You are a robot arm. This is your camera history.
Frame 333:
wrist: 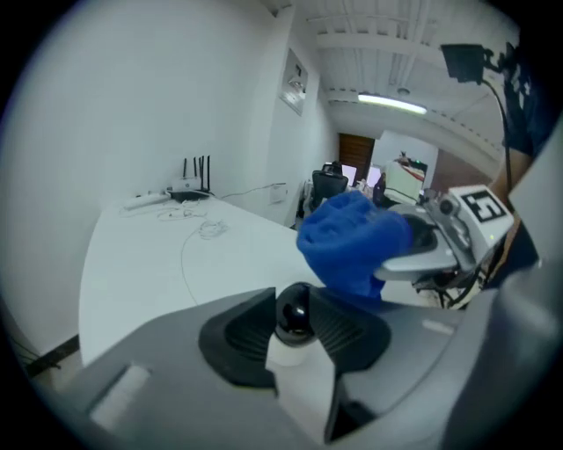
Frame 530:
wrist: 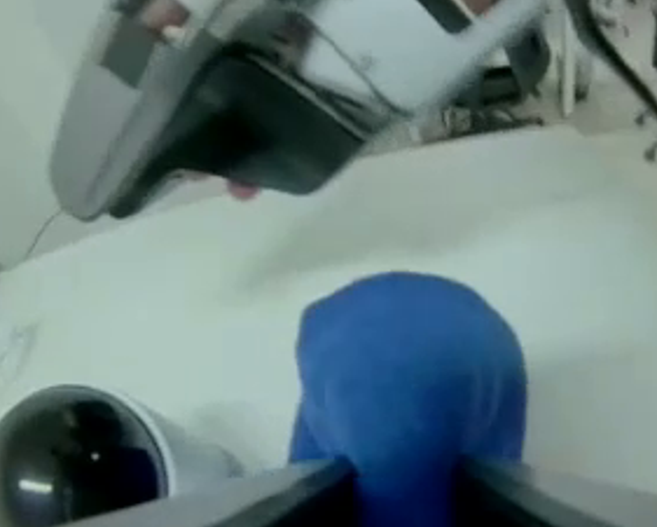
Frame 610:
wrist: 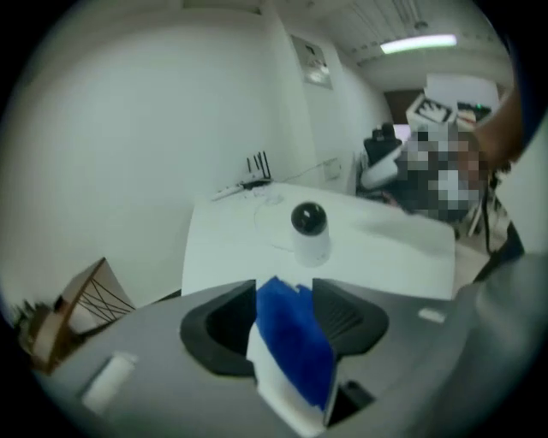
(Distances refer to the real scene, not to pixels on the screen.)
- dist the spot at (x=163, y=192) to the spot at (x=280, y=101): 1.245 metres
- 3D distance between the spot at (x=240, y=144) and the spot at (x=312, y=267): 1.036 metres
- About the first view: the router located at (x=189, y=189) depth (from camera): 0.549 metres
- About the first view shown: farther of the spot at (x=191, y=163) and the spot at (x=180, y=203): the spot at (x=191, y=163)
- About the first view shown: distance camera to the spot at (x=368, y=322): 0.046 metres
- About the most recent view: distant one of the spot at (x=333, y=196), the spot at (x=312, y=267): the spot at (x=333, y=196)
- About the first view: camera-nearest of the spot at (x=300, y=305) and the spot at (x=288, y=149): the spot at (x=300, y=305)
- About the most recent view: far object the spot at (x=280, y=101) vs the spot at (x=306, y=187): the spot at (x=280, y=101)
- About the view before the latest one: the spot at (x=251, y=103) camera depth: 0.119 metres
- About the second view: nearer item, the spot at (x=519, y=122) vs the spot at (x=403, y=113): the spot at (x=403, y=113)
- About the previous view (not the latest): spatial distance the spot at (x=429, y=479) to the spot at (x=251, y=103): 0.134 metres
